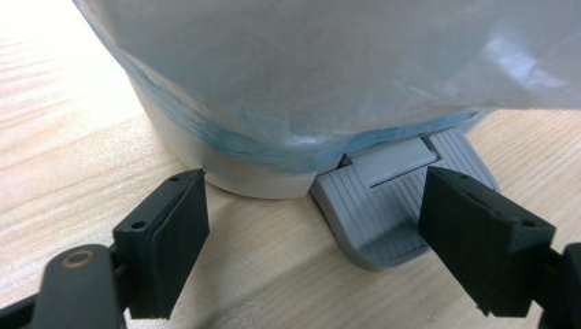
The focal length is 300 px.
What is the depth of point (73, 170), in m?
0.12
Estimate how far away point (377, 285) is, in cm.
10.5
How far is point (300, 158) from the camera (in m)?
0.08
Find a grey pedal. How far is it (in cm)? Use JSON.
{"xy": [367, 193], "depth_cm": 10.9}
